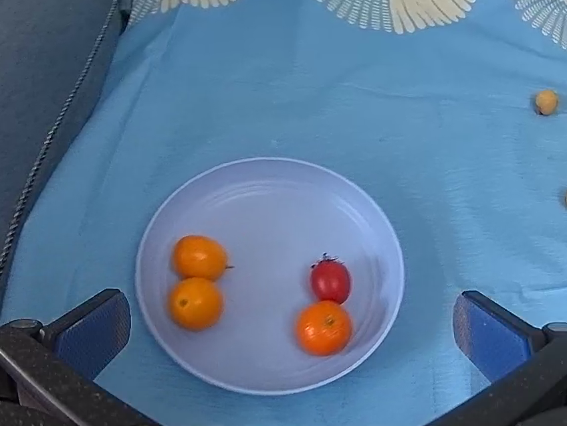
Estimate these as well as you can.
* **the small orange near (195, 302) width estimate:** 3.7 cm
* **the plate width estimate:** 19.2 cm
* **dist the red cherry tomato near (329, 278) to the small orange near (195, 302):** 9.4 cm
